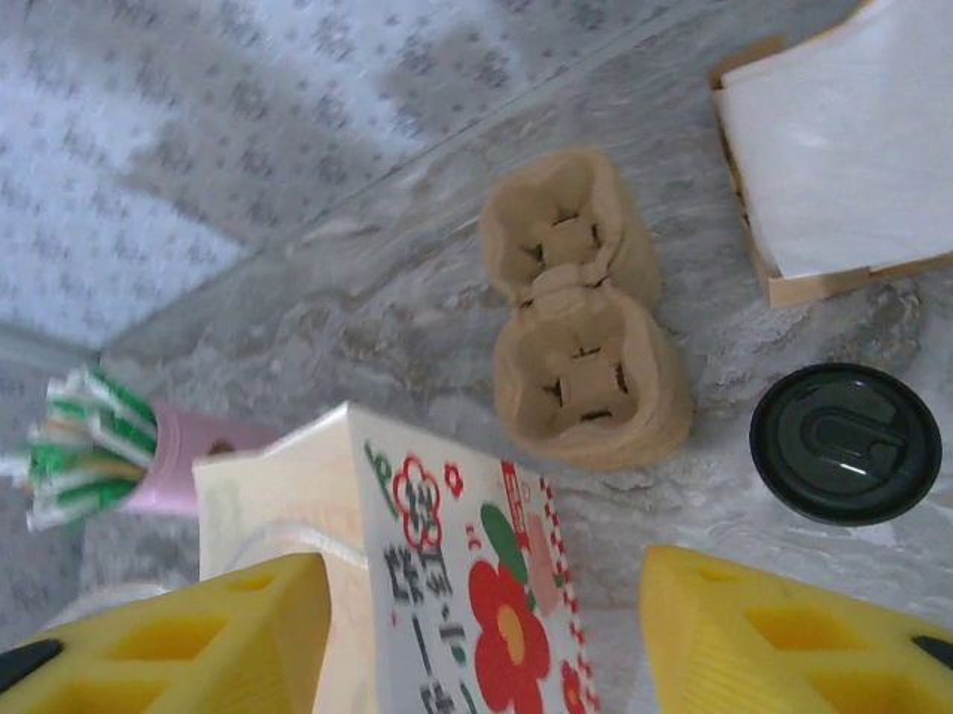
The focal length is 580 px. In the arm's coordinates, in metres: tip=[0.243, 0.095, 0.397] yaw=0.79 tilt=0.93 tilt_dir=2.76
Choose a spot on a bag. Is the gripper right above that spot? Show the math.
Bag: at (462, 565)
Where the gripper would land: (739, 585)
Offset right in the image: about -0.123 m
Offset up in the image: about 0.013 m
Image right, in the arm's axes = (cos(yaw), sin(yaw)) = (cos(0.79), sin(0.79)) = (0.704, 0.710)
Image up, in the arm's axes = (-sin(yaw), cos(yaw)) = (-0.710, 0.704)
Move = offset right * image right + offset up * image up = -0.123 * (0.704, 0.710) + 0.013 * (-0.710, 0.704) = (-0.096, -0.078) m
Goal = tip + move = (0.243, 0.095) + (-0.096, -0.078) = (0.147, 0.017) m
Distance to move = sqrt((-0.096)^2 + (-0.078)^2) = 0.124 m
Lined up (within 0.02 m)? 0.124 >= 0.02, so no
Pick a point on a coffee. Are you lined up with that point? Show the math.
Coffee: at (846, 444)
Where the gripper would land: (739, 585)
Offset right in the image: about 0.076 m
Offset up in the image: about 0.067 m
Image right, in the arm's axes = (cos(yaw), sin(yaw)) = (cos(0.79), sin(0.79)) = (0.704, 0.710)
Image up, in the arm's axes = (-sin(yaw), cos(yaw)) = (-0.710, 0.704)
Move = offset right * image right + offset up * image up = 0.076 * (0.704, 0.710) + 0.067 * (-0.710, 0.704) = (0.006, 0.101) m
Goal = tip + move = (0.243, 0.095) + (0.006, 0.101) = (0.249, 0.196) m
Distance to move = sqrt(0.006^2 + 0.101^2) = 0.101 m
Lined up (within 0.02 m)? 0.101 >= 0.02, so no
